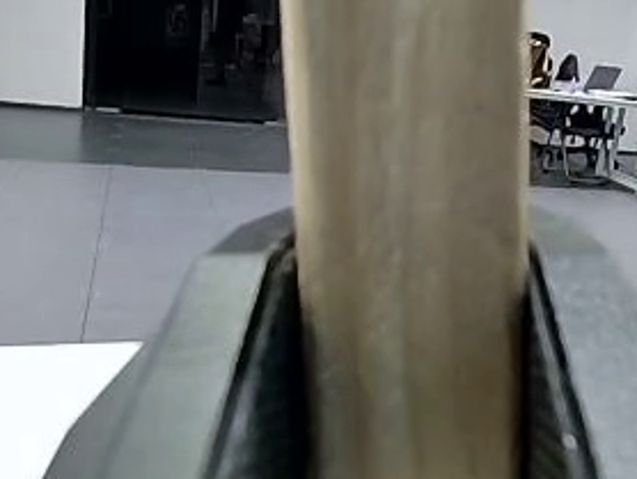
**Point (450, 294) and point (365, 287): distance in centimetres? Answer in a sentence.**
The real-world distance between point (450, 294) and point (365, 287) is approximately 0.9 centimetres.

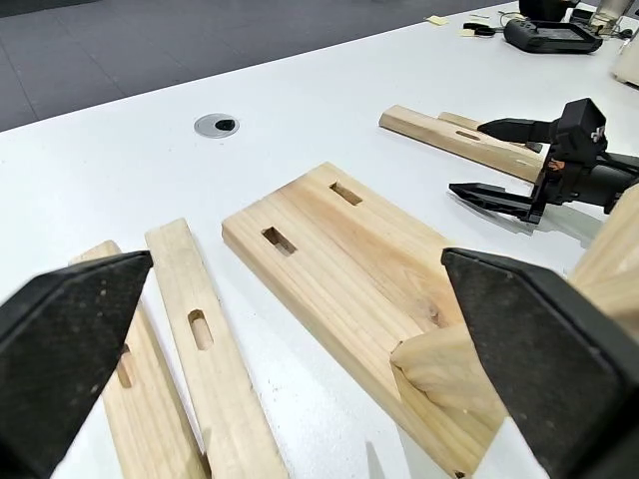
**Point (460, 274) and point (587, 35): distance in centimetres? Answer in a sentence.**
The real-world distance between point (460, 274) and point (587, 35) is approximately 92.1 centimetres.

